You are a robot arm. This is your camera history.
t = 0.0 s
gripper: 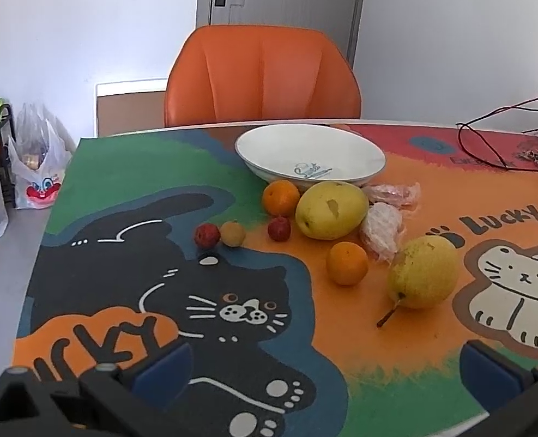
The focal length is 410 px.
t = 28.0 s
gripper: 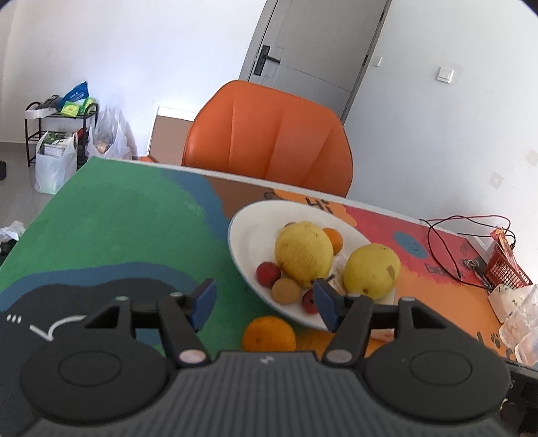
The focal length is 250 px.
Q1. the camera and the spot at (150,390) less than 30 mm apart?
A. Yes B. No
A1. B.

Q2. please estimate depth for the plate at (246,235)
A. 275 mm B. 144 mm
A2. A.

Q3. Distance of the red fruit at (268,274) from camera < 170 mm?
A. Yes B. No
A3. B.

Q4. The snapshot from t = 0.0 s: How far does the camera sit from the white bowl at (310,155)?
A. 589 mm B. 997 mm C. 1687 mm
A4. A.

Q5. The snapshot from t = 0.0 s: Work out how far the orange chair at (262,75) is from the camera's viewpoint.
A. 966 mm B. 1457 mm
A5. A.

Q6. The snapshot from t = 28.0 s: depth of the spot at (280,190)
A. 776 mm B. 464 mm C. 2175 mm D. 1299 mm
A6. B.

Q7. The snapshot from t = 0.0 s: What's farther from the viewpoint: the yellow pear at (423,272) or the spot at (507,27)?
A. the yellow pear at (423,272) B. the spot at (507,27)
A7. B.

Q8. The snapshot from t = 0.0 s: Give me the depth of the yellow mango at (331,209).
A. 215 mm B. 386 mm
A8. B.

